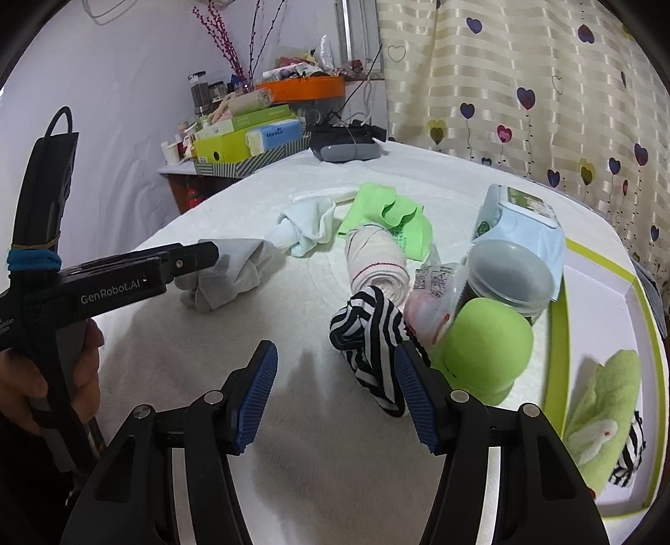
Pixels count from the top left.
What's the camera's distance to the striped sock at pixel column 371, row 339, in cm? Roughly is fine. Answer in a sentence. The distance from the camera to the striped sock at pixel column 371, row 339 is 14 centimeters.
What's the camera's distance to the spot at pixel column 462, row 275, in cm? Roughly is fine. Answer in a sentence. The distance from the camera to the spot at pixel column 462, row 275 is 14 centimeters.
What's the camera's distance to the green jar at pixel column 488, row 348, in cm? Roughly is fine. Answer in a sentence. The distance from the camera to the green jar at pixel column 488, row 348 is 11 centimeters.
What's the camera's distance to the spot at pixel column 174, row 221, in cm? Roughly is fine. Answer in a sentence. The distance from the camera to the spot at pixel column 174, row 221 is 37 centimeters.
